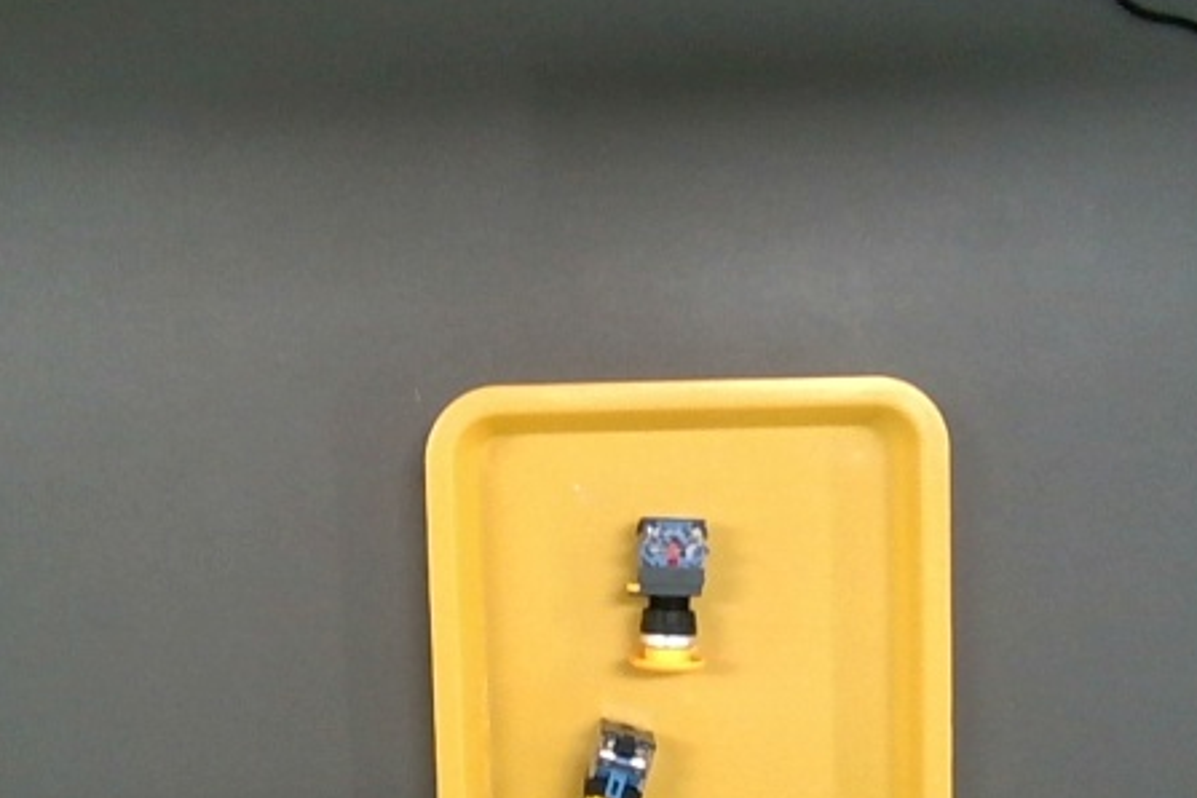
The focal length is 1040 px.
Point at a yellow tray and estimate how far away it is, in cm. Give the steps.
Position in the image: (804, 748)
Edges: (437, 708), (948, 695)
Apparent size = √((948 − 437)² + (708 − 695)²) = 511 px
Physical size ≈ 26.6 cm
Depth = focal length × physical size / apparent size = 1040 × 26.6 / 511 = 54.1 cm
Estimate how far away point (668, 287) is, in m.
0.554
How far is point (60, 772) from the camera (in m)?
0.573
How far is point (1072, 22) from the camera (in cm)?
54.4
